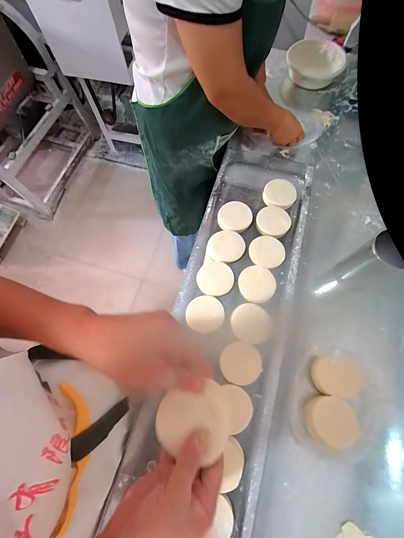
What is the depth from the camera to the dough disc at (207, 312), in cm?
57.0
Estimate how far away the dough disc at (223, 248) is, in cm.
62.6
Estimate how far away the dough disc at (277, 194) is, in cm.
68.2
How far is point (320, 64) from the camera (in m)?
0.82
